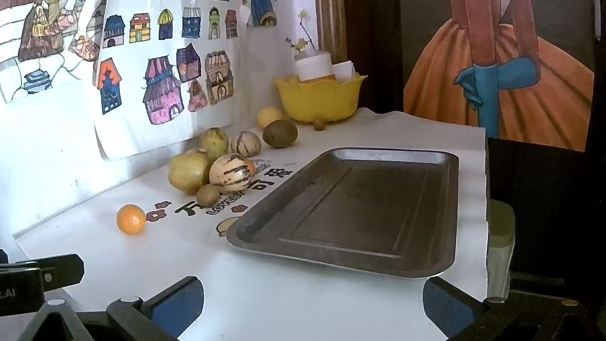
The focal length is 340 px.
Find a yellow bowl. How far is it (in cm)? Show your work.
Position in the image: (327, 99)
Edges: (281, 100), (358, 98)
Span in the image = √((358 − 281)² + (100 − 98)²) = 77 px
Actual span ≈ 16.9 cm
Depth = focal length × actual span / span in the image = 340 × 16.9 / 77 = 74.6 cm
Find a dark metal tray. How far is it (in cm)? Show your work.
Position in the image: (381, 211)
Edges: (253, 207), (457, 216)
Span in the image = √((457 − 253)² + (216 − 207)²) = 204 px
Actual span ≈ 20.9 cm
Depth = focal length × actual span / span in the image = 340 × 20.9 / 204 = 34.8 cm
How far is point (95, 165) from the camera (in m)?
0.423
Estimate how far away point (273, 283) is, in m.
0.261
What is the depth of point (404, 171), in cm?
45.6
